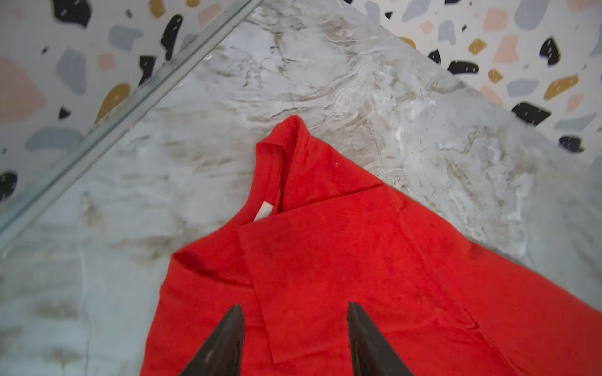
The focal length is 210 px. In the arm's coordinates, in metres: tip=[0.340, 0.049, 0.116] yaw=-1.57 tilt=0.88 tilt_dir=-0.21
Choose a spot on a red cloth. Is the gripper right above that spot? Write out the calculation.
Red cloth: at (467, 314)
Spot straight below the gripper: (268, 304)
Offset right in the picture ≈ 0.217 m
Offset up in the picture ≈ -0.013 m
Picture right, in the arm's axes = (cos(yaw), sin(yaw)) = (cos(-1.57), sin(-1.57)) = (0.001, -1.000)
Picture up, in the arm's axes = (-sin(yaw), cos(yaw)) = (1.000, 0.001)
Move = offset right × picture right + offset up × picture up = 0.217 × (0.001, -1.000) + (-0.013) × (1.000, 0.001) = (-0.013, -0.217) m
Target = tip + move = (0.340, 0.049) + (-0.013, -0.217) = (0.327, -0.168) m
Distance to move = √((-0.013)² + (-0.217)²) = 0.217 m
Lined up (within 0.02 m)? 0.217 ≥ 0.02, so no
